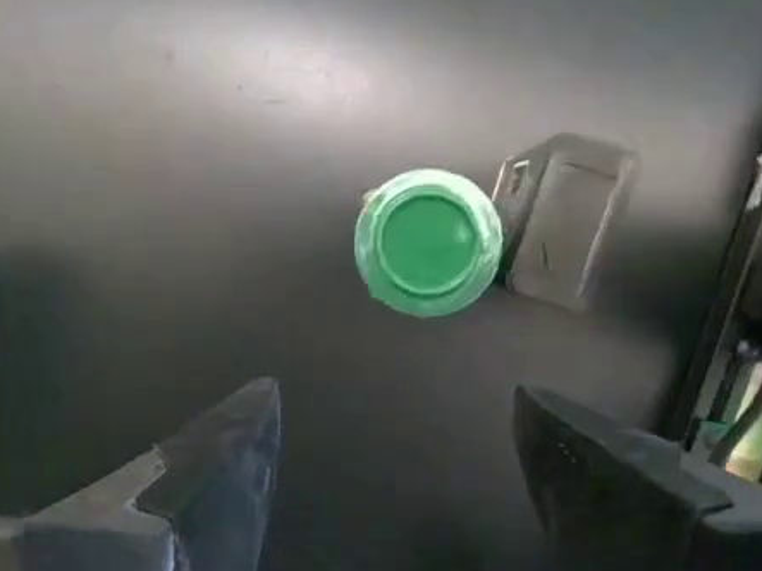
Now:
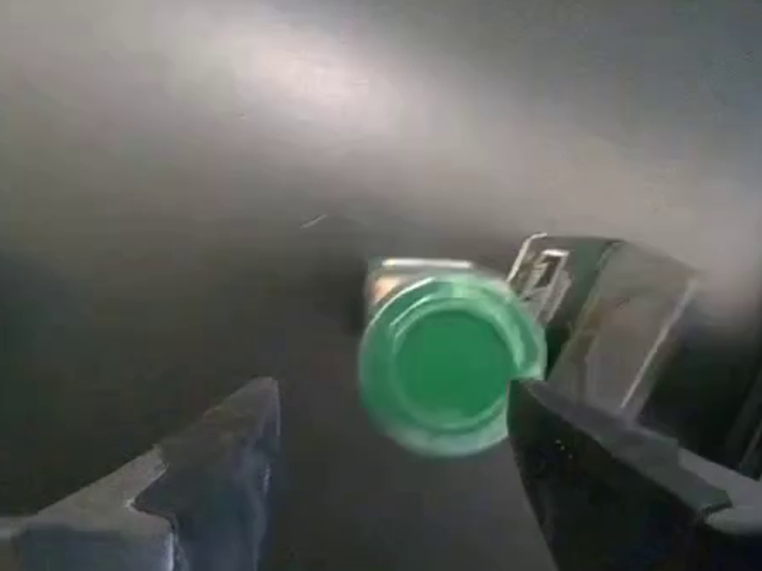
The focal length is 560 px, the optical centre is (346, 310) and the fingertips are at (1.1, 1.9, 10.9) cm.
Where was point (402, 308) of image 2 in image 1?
[379, 204]
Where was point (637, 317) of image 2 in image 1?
[582, 197]
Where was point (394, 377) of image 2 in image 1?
[384, 260]
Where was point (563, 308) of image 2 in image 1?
[524, 205]
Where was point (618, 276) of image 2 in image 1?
[560, 163]
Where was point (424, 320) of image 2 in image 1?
[399, 208]
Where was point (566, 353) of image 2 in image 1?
[524, 243]
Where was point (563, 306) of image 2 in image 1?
[525, 204]
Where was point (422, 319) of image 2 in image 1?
[397, 207]
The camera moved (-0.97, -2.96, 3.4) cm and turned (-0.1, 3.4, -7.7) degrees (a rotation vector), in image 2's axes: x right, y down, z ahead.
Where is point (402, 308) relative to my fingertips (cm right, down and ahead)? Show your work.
Match in image 1: (379, 204)
Lens distortion: small
Corrected for the turn = (379, 204) rotated by (0.1, -3.4, 7.7) degrees = (360, 206)
Disparity in y = 206 - 308 = -102 px
Pixels from centre = 206 - 310 = -104 px
Depth = (focal length * move down - pixels from centre * move ahead) / disparity = (560 * (-2.96) - (-104) * 3.4) / (-102) = (-1657.6 - (-353.6)) / (-102) = -1304 / (-102) = 12.8 cm
Right of the camera = (x - centre x) * depth / focal length = (402 - 346) * 12.8 / 560 = 1.3 cm
Down from the camera = (y - centre y) * depth / focal length = (308 - 310) * 12.8 / 560 = 0.0 cm
From the fingertips = (right, down, depth) - fingertips = (1.3, 0.0, 12.8) - (1.1, 1.9, 10.9) = (0.2, -1.9, 1.9) cm
Between the fingers? no
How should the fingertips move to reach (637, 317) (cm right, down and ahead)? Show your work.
Match in image 1: (582, 197)
Lens distortion: small
Corrected for the turn = (582, 197) rotated by (0.1, -3.4, 7.7) degrees = (557, 228)
Disparity in y = 228 - 317 = -89 px
Pixels from centre = 228 - 310 = -82 px
Depth = (focal length * move down - pixels from centre * move ahead) / disparity = (560 * (-2.96) - (-82) * 3.4) / (-89) = (-1657.6 - (-278.8)) / (-89) = -1378.8 / (-89) = 15.5 cm
Right of the camera = (x - centre x) * depth / focal length = (637 - 346) * 15.5 / 560 = 8.1 cm
Down from the camera = (y - centre y) * depth / focal length = (317 - 310) * 15.5 / 560 = 0.2 cm
From the fingertips = (right, down, depth) - fingertips = (8.1, 0.2, 15.5) - (1.1, 1.9, 10.9) = (7.0, -1.7, 4.6) cm
Between the fingers? no
